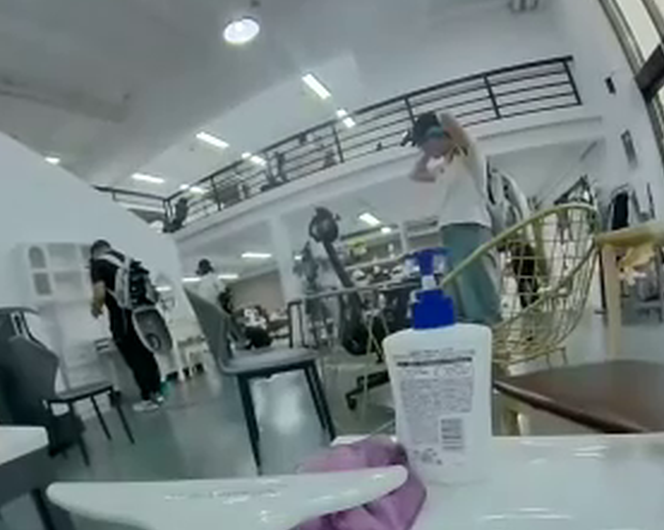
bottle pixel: (x=435, y=404)
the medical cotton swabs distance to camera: medical cotton swabs not visible
